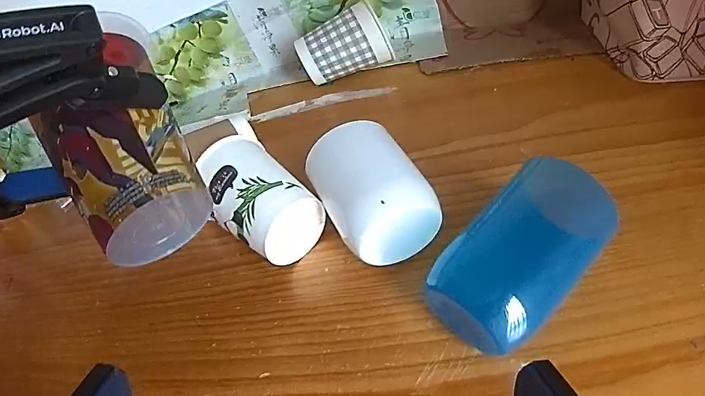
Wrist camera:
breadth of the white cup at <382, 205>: 6.2 centimeters
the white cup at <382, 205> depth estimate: 26.0 centimeters
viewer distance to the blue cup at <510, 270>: 20.4 centimeters
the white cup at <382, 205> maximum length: 10.0 centimeters
